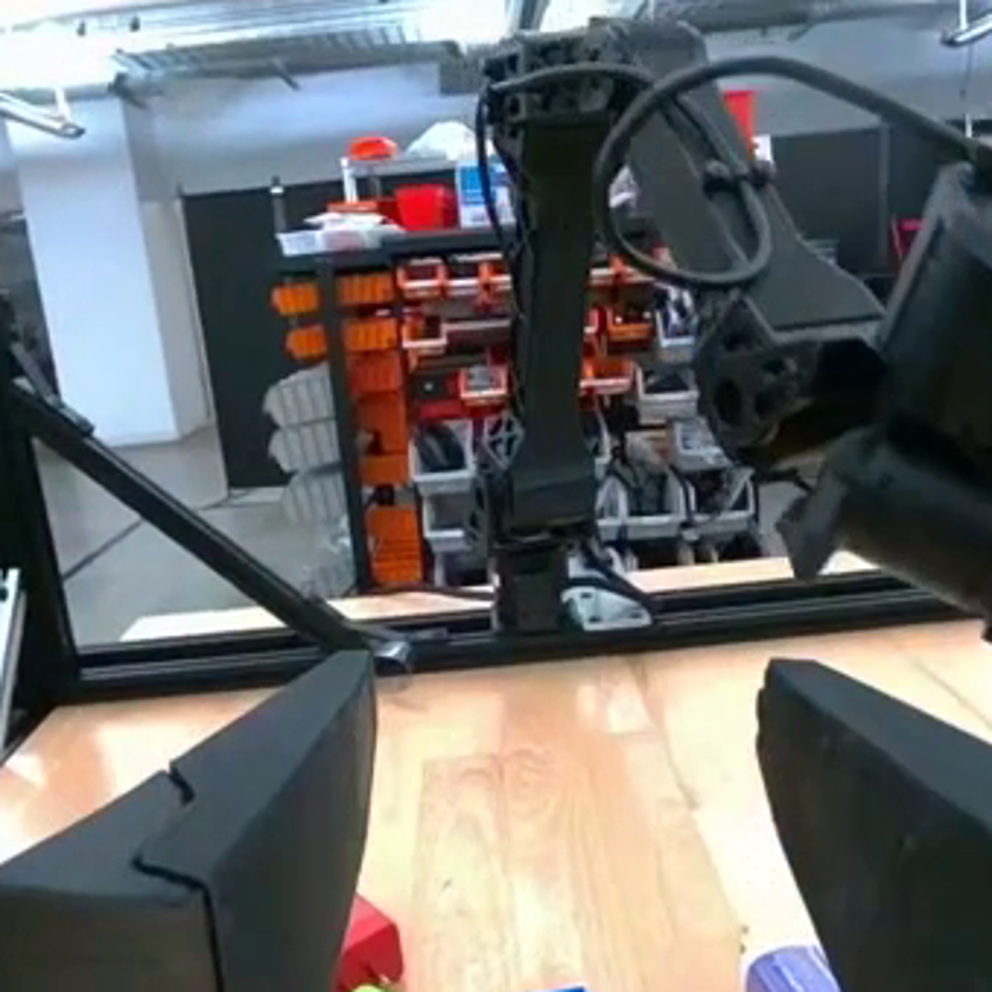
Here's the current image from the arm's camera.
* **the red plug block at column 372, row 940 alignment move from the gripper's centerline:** left: 51 mm, down: 231 mm
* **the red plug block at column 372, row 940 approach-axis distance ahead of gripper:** 197 mm
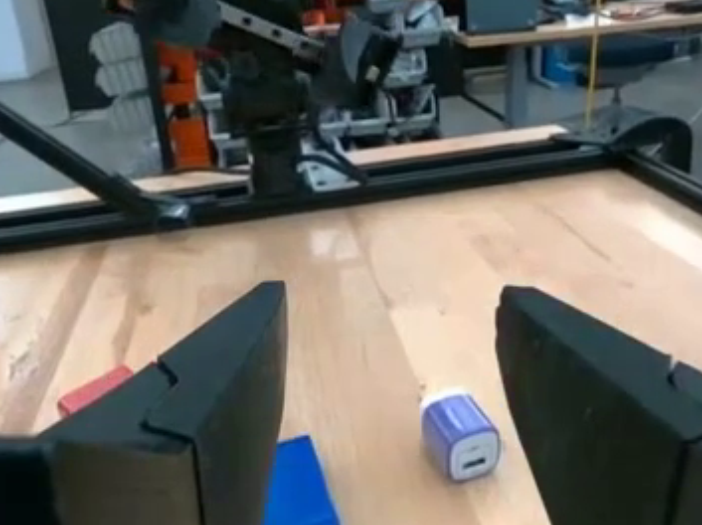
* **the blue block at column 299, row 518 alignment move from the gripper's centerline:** left: 23 mm, down: 180 mm
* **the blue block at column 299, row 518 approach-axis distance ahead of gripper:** 122 mm
